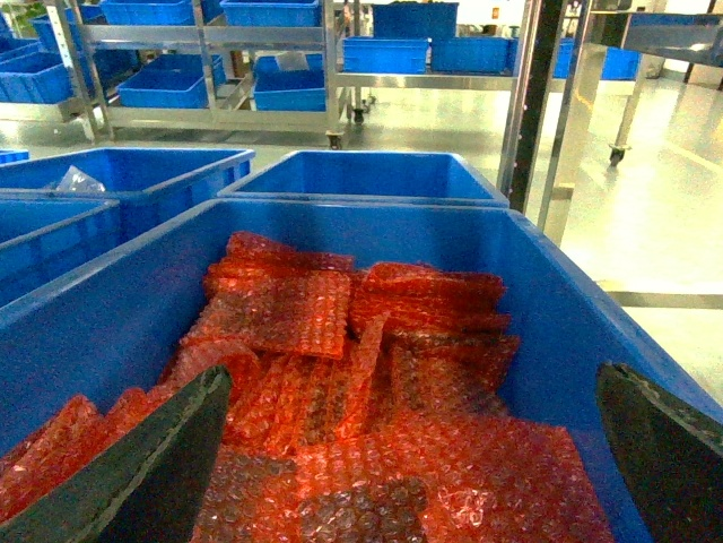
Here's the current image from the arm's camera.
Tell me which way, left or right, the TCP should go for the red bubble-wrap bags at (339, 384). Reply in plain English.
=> Confirmed: left.
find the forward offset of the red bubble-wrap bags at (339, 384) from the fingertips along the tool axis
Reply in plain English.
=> 17.3 cm or so.
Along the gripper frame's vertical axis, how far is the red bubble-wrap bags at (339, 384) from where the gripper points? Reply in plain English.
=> It's 16.2 cm down.
